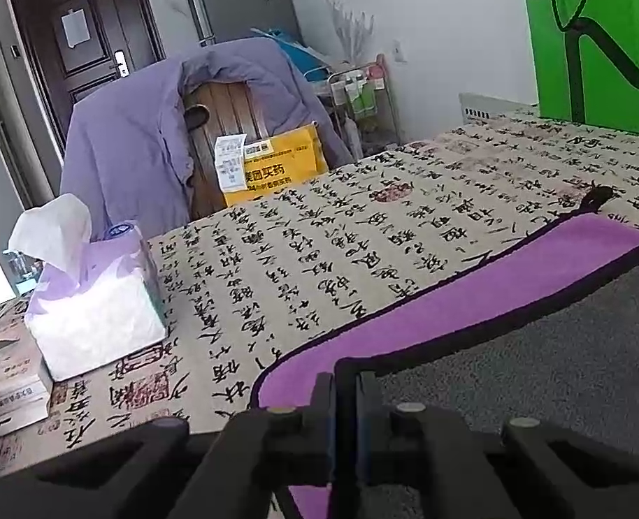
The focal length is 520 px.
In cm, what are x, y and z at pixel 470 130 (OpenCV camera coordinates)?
(19.9, -17.2, 65.9)

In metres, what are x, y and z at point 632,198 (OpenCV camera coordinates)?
(0.263, -0.052, 0.384)

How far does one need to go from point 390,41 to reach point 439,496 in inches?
80.97

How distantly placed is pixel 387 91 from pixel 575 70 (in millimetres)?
1632

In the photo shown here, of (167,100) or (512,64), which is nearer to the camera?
(167,100)

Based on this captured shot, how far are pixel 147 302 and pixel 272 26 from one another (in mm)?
2891

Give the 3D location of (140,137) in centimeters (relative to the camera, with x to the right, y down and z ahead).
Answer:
(-33.5, -22.7, 92.1)

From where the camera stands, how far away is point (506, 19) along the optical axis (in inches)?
47.75

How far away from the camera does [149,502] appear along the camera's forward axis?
0.071 m

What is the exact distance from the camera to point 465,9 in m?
1.360

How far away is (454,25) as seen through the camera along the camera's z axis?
57.09 inches

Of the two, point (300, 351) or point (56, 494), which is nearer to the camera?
point (56, 494)

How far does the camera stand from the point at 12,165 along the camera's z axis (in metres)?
3.132

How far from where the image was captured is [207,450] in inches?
3.47

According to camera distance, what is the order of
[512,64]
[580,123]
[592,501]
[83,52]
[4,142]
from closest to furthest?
[592,501]
[580,123]
[512,64]
[4,142]
[83,52]

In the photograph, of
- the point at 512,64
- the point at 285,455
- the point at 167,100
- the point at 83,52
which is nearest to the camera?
the point at 285,455

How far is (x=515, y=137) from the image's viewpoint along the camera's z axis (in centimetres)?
58.9

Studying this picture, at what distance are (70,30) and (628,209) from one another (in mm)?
4748

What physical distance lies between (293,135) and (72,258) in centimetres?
46.1

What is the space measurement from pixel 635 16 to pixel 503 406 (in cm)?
50.4

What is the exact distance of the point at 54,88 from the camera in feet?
13.296

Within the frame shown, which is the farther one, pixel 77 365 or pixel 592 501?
pixel 77 365

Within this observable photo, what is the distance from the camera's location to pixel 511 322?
193mm
